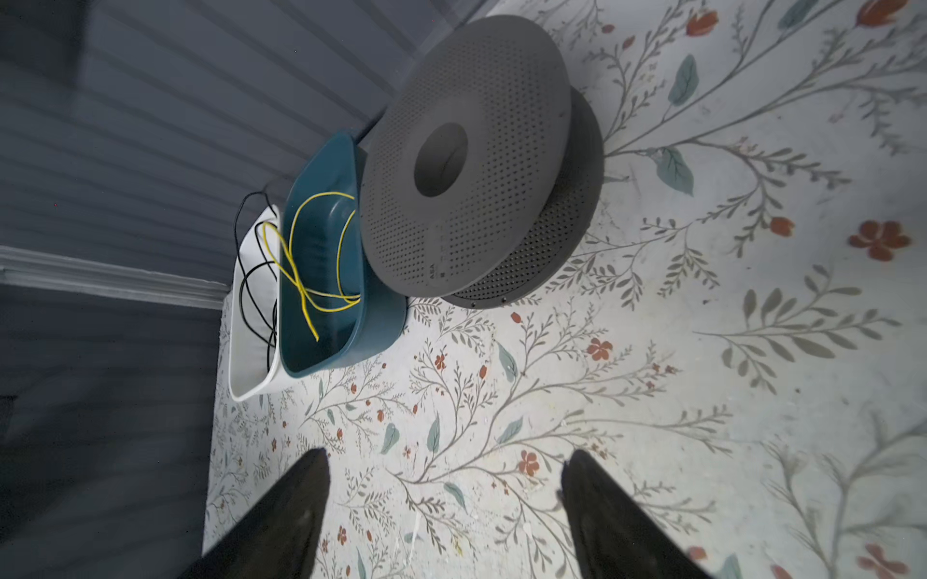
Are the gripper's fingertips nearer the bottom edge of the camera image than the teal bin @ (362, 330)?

Yep.

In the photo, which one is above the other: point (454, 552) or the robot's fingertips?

The robot's fingertips appear above point (454, 552) in the photo.

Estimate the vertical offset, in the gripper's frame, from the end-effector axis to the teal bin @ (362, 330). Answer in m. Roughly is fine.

The gripper should go 0.07 m down.

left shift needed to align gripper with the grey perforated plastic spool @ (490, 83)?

nope

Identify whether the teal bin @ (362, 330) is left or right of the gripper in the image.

I'd say left.

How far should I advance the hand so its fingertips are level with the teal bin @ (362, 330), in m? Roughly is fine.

Roughly 0.17 m ahead of the tips.

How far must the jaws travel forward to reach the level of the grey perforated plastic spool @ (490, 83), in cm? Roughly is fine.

About 20 cm.

